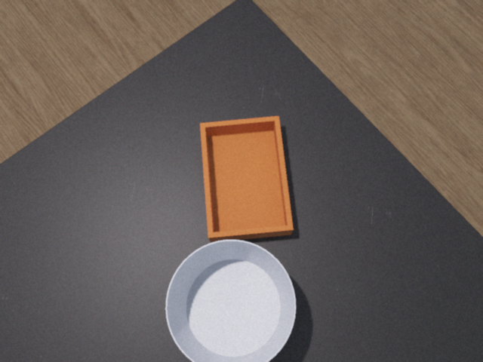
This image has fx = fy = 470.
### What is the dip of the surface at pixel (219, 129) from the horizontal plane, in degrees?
89 deg

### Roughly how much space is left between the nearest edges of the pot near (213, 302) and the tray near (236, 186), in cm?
1.8 cm

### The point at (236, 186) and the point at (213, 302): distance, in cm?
16.1 cm

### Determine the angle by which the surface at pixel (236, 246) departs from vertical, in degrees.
7 deg

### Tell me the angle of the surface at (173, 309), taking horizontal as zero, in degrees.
83 deg

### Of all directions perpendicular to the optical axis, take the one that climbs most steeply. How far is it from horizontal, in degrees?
17 deg

